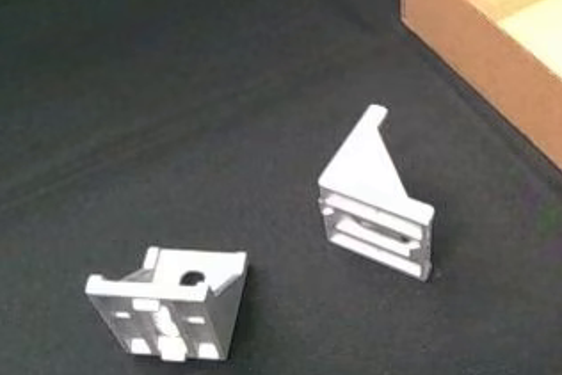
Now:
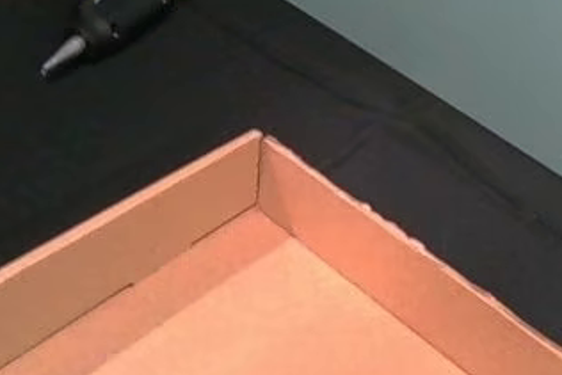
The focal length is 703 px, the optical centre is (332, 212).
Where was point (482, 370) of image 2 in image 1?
out of view
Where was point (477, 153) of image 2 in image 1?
out of view
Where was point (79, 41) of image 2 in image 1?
out of view
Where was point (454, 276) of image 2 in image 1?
out of view
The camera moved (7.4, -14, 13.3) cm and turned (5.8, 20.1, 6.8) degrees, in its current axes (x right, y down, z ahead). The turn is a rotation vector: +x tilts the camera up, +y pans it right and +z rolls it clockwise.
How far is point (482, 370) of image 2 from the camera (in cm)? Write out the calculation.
Match in image 1: out of view, so can't triangulate
Depth by eye ≈ 25.7 cm
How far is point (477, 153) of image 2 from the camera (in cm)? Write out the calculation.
Match in image 1: out of view, so can't triangulate
Depth by eye ≈ 35.3 cm
